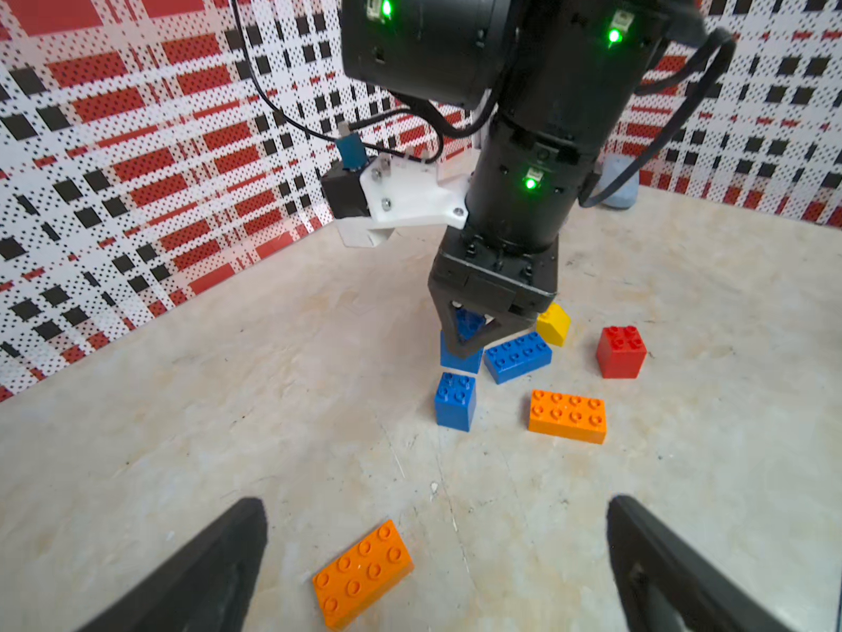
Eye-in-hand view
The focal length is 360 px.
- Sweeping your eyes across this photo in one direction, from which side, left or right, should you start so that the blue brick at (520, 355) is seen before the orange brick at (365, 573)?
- Right.
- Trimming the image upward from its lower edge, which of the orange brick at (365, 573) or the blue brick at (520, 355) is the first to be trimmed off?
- The orange brick.
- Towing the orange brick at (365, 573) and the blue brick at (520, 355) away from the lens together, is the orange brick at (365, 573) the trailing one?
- Yes.
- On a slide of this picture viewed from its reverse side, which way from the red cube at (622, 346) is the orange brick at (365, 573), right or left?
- Right.
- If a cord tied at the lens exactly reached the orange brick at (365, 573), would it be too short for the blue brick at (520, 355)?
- Yes.
